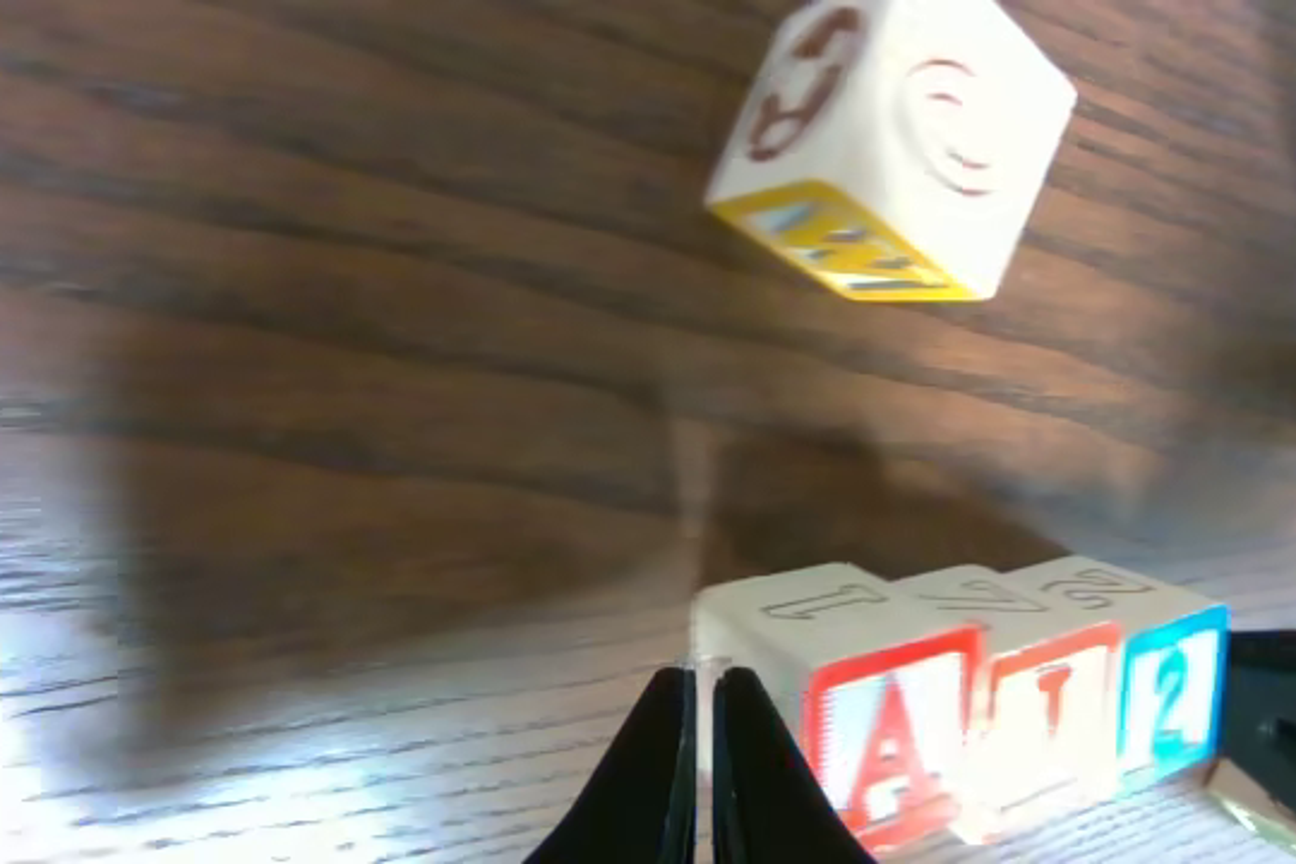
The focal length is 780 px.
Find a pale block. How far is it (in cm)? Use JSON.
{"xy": [862, 661], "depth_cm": 9.5}
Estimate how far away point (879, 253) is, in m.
0.10
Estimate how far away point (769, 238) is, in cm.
11.3
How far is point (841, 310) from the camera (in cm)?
12.5
